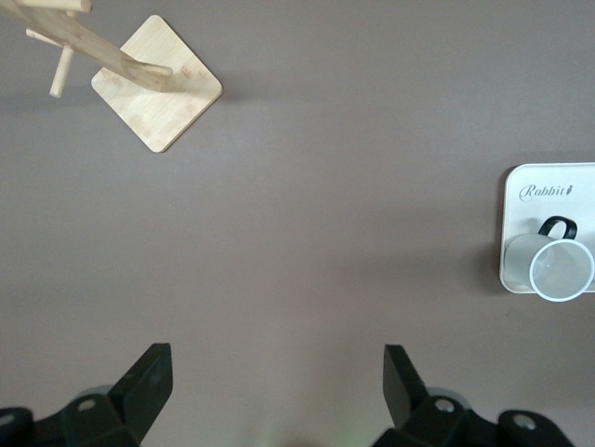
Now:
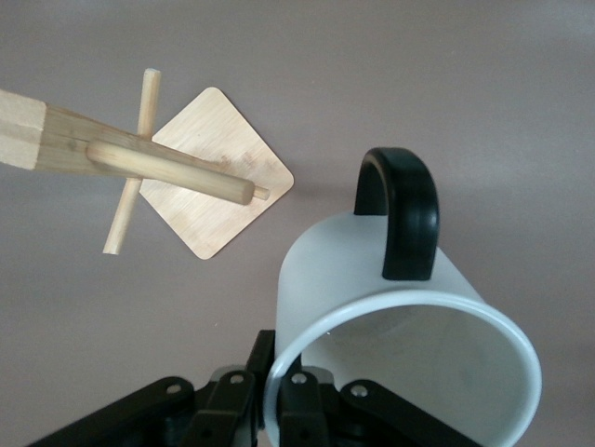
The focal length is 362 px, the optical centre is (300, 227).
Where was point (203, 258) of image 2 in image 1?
[155, 151]
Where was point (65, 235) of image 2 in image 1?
[54, 137]
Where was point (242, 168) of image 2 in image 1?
[180, 78]
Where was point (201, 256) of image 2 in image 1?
[154, 150]
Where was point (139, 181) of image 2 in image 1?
[71, 50]
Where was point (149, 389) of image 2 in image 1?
on the gripper
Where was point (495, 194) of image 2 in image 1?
[386, 93]
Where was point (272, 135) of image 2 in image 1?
[204, 52]
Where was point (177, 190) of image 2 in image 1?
[132, 98]
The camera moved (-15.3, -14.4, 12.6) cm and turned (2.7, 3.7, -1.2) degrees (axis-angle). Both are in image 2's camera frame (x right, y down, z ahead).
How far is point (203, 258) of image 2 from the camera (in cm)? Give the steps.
In image 1: (155, 151)
Lens distortion: small
With the camera's turn undone = (155, 151) rotated by (-2.7, -3.7, 1.2) degrees = (130, 163)
Parallax in y = 163 − 258 = -95 px
Pixels from centre = 163 − 227 = -64 px
Depth = (focal length × move down − pixels from centre × move ahead) ÷ parallax = (362 × (-14.4) − (-64) × 12.6) ÷ (-95) = (-5212.8 − (-806.4)) ÷ (-95) = -4406.4 ÷ (-95) = 46.4 cm
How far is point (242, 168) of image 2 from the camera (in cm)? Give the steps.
In image 1: (180, 78)
Lens distortion: small
With the camera's turn undone = (180, 78) rotated by (-2.7, -3.7, 1.2) degrees = (159, 92)
Parallax in x = 159 − 242 = -83 px
Pixels from centre = 159 − 300 = -141 px
Depth = (focal length × move right − pixels from centre × move ahead) ÷ parallax = (362 × (-15.3) − (-141) × 12.6) ÷ (-83) = (-5538.6 − (-1776.6)) ÷ (-83) = -3762 ÷ (-83) = 45.3 cm
